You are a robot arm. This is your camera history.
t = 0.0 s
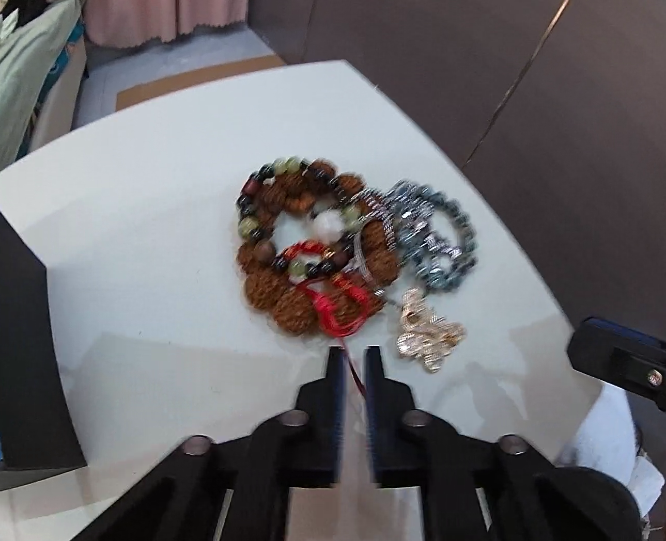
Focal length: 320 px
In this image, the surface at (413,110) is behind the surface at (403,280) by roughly 0.486 m.
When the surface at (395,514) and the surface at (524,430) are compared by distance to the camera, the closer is the surface at (395,514).
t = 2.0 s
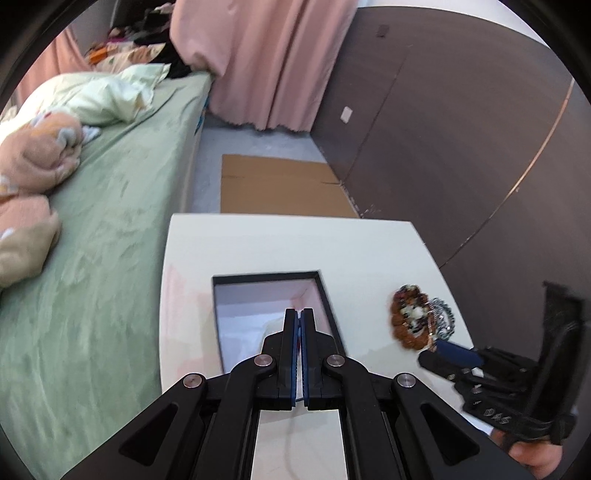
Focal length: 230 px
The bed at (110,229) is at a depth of 0.238 m.
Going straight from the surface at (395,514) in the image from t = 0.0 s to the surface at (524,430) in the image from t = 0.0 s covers 0.081 m.
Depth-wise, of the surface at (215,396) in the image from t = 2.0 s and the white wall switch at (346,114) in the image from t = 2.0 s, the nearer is the surface at (215,396) in the image from t = 2.0 s.
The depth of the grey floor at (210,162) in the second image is 1.115 m.
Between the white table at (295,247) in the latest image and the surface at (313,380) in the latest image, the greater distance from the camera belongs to the white table at (295,247) in the latest image.
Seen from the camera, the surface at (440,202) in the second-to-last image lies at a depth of 0.189 m.
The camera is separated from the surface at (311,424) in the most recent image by 0.179 m.
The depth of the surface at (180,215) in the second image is 0.287 m.
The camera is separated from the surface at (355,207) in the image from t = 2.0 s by 1.174 m.
